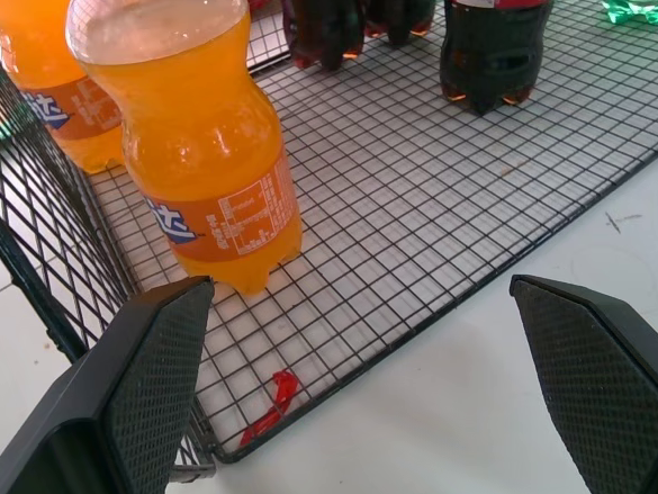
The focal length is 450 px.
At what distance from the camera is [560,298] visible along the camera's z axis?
84 millimetres

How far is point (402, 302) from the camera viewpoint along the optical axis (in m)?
0.200

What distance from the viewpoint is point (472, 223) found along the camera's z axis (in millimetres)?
223

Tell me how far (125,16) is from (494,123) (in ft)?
0.714

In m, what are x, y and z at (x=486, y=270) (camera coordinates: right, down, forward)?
(0.072, 0.011, 0.204)

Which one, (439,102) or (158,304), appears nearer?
(158,304)

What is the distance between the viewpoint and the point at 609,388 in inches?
2.78

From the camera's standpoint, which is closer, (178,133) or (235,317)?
(178,133)

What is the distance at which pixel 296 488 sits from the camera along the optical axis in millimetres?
154

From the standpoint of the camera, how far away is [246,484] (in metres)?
0.158

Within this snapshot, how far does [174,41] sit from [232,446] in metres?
0.142

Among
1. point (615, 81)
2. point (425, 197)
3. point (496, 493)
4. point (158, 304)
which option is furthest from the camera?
point (615, 81)

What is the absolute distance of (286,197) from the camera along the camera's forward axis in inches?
7.39

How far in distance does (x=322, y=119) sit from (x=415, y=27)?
12.1 cm

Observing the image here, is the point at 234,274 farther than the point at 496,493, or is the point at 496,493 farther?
the point at 234,274

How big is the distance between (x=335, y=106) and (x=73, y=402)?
0.278 m

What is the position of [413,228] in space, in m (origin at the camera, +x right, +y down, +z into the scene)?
(0.043, -0.009, 0.226)

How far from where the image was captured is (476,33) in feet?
0.796

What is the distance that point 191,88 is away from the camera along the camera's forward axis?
138 mm

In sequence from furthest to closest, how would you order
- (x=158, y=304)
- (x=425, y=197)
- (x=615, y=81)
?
(x=615, y=81)
(x=425, y=197)
(x=158, y=304)

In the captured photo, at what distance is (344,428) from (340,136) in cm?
18.2

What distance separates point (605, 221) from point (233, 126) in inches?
7.05

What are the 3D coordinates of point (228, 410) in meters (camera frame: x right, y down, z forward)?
(-0.040, 0.066, 0.178)
